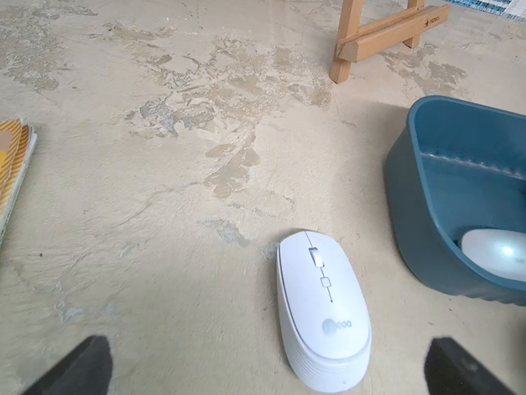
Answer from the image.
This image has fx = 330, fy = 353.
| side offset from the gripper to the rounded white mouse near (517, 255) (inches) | right: 7.9 |
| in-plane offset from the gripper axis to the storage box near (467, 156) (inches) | right: 8.1, then down: 2.5 |
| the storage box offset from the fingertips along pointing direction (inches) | 9.8 |
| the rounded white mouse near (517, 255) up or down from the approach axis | down |
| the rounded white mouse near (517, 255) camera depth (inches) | 10.7 |
